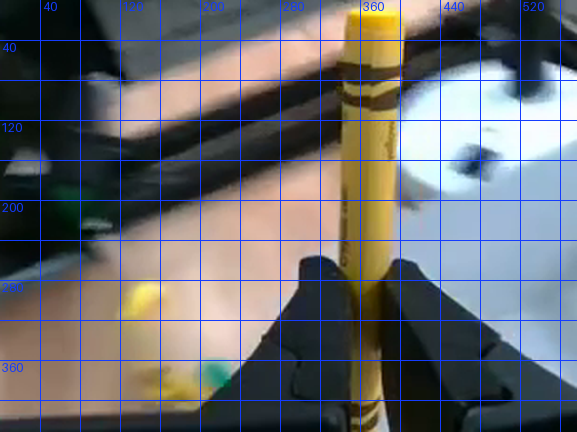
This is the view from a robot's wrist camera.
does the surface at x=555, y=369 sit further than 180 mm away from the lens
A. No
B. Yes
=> B
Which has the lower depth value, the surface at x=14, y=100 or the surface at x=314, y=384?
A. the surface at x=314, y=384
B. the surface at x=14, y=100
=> A
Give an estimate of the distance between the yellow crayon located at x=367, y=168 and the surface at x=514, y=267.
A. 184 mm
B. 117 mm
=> A
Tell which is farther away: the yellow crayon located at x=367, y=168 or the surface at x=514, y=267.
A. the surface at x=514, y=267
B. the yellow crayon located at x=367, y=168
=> A
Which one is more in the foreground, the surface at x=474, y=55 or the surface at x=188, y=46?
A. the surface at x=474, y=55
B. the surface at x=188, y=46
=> A
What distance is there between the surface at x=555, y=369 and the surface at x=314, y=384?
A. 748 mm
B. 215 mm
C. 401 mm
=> B
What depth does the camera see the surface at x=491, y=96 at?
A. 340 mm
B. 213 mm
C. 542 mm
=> A
